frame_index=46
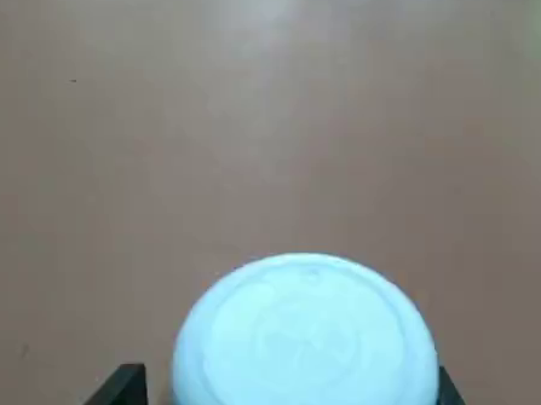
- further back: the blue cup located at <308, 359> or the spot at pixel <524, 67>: the spot at pixel <524, 67>
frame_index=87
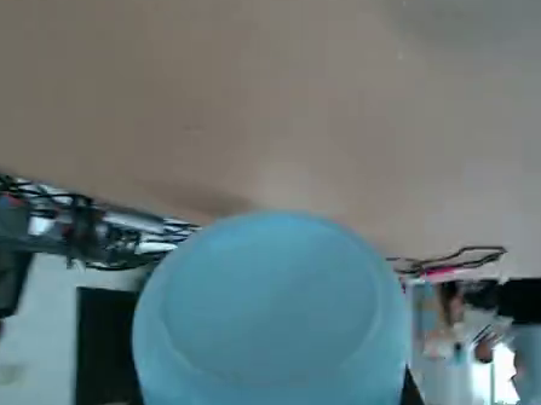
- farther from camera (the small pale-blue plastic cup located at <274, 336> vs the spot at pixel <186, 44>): the spot at pixel <186, 44>
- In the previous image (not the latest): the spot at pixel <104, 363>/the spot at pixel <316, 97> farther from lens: the spot at pixel <316, 97>
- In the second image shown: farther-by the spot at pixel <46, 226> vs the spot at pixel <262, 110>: 37.8 centimetres
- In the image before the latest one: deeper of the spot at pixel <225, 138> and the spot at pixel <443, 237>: the spot at pixel <225, 138>
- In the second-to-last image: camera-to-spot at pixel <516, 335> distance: 19.3 centimetres
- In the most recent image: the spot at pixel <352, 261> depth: 10.1 centimetres
